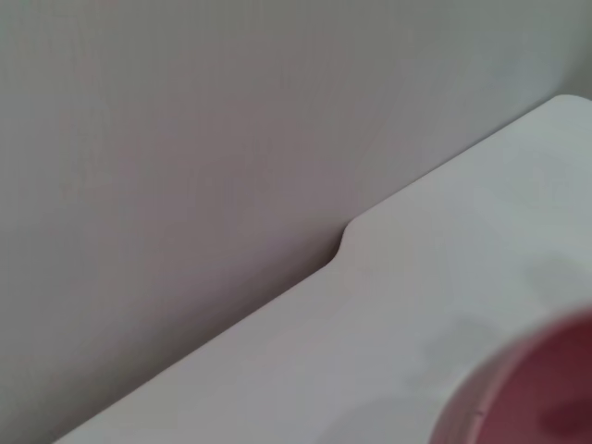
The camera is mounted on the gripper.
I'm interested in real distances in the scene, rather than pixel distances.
The estimated distance from pixel (233, 358) to pixel (127, 94) is 7.1 inches.
The z-distance from the camera to pixel (374, 163) is 17.2 inches.
Going straight from pixel (420, 173) to pixel (363, 26) covers 7.6 inches.
The distance from the camera to pixel (233, 358) exceeds that to pixel (127, 94) by 4.1 inches.
The distance between the lens and pixel (503, 58) is 19.4 inches.
